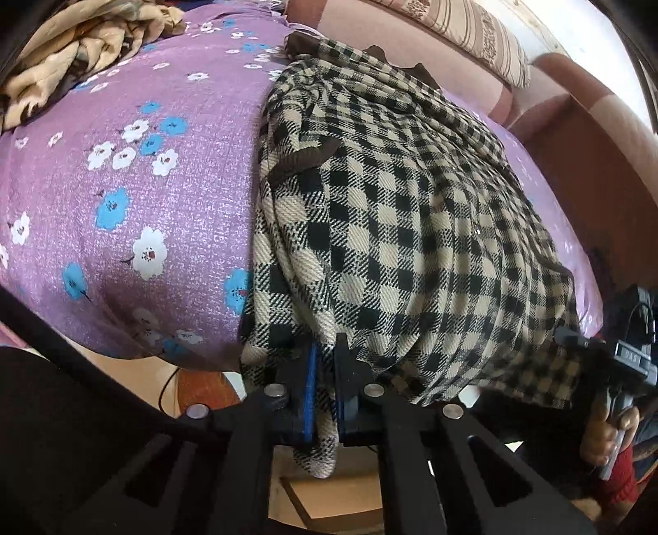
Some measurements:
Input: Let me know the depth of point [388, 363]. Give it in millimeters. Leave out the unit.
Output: 149
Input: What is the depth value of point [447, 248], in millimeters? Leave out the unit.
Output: 151
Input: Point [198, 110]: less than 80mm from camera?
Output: No
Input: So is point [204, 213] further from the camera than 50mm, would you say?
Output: Yes
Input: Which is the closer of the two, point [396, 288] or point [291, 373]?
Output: point [291, 373]
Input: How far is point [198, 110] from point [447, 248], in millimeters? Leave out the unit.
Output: 210
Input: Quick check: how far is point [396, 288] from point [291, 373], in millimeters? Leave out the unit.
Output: 83
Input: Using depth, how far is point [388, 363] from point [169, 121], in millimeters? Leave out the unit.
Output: 228
